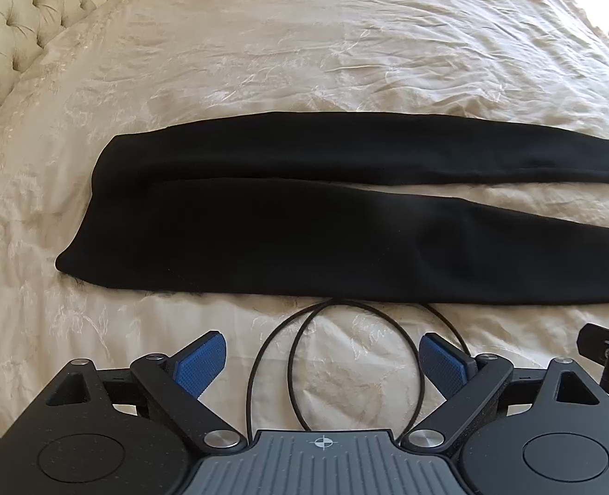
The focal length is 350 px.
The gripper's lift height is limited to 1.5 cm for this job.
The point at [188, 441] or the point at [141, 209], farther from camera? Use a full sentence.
Of the two, the point at [188, 441] and the point at [141, 209], the farther is the point at [141, 209].

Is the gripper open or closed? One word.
Open

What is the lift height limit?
The lift height limit is 1.5 cm.

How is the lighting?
Bright, soft daylight, brightest at top right

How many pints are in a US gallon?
8 pints

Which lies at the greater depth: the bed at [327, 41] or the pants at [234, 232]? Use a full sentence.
Between the pants at [234, 232] and the bed at [327, 41], the one that lies farther from the camera is the bed.

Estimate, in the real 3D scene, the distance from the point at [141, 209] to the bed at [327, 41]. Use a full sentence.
The actual distance between the point at [141, 209] and the bed at [327, 41] is close to 44.7 centimetres.

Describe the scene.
A black garment that looks like a pair of pants lies flat on a cream, slightly wrinkled bedspread, with its legs running off the right side. Part of a tufted cream headboard shows in the top left corner. A gripper with blue pads on its fingers is at the bottom, with a thin black cable looping just beyond it.

